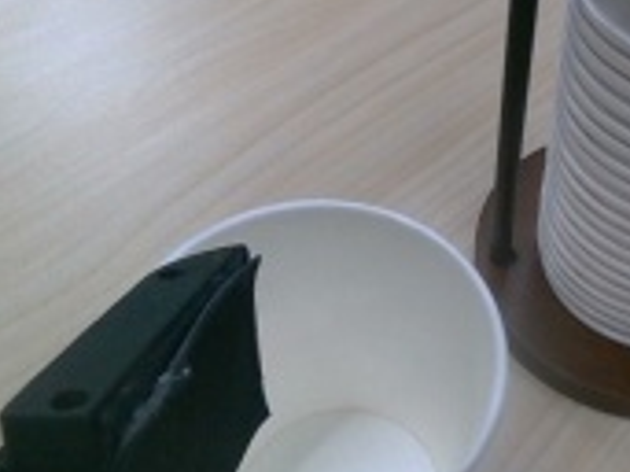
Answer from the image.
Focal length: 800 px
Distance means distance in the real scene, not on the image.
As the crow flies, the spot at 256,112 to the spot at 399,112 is 5.3 centimetres.
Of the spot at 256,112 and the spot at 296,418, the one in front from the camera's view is the spot at 296,418.
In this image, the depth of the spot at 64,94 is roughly 32.1 centimetres.
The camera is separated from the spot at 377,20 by 33.7 centimetres.
